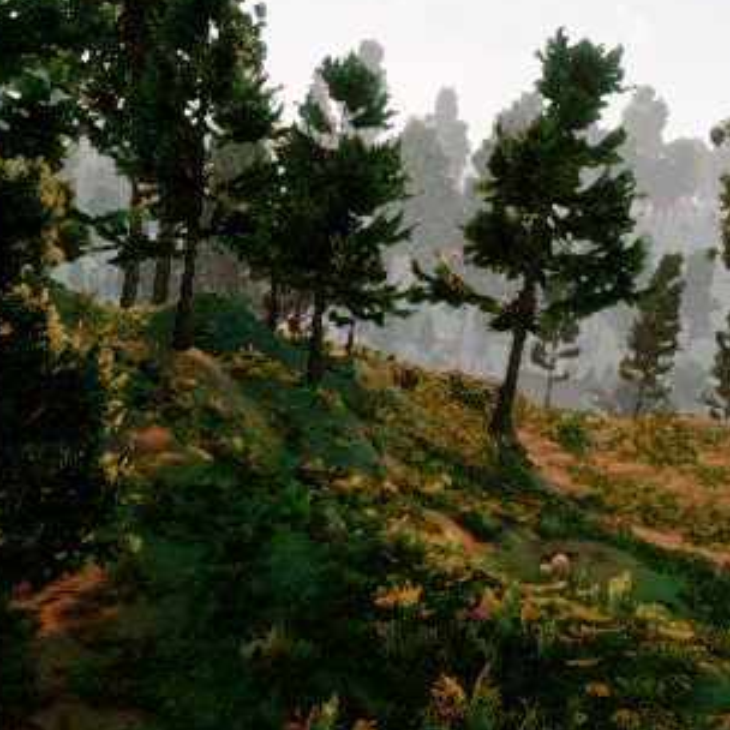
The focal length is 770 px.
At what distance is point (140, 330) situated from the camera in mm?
18433

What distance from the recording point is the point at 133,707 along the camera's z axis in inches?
205

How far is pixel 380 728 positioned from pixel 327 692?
1.60 feet

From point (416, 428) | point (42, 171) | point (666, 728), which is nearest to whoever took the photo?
point (42, 171)

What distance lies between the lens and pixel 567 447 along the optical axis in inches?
941

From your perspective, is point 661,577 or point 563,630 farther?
point 661,577

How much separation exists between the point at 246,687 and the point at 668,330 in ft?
244

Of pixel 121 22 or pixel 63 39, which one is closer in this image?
pixel 63 39

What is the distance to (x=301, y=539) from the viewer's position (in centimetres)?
709

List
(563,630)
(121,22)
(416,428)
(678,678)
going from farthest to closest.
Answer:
(121,22) > (416,428) > (563,630) > (678,678)

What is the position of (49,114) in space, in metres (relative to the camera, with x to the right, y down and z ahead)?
(-2.69, -2.14, 6.10)

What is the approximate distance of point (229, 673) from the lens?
560 centimetres

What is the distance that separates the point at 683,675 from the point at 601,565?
7.58 meters

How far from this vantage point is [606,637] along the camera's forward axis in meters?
5.70

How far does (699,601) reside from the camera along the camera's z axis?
12579mm

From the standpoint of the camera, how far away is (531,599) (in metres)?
6.12

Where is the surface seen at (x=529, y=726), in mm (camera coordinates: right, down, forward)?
(897, 2045, 4713)

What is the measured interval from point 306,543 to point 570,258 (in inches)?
688

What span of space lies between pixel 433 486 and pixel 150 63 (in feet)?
27.9

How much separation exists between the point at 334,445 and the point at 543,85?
1438 cm

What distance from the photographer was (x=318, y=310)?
583 inches

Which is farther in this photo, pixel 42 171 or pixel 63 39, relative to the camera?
pixel 63 39

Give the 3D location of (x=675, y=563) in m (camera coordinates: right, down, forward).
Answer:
(5.23, 3.34, 14.34)
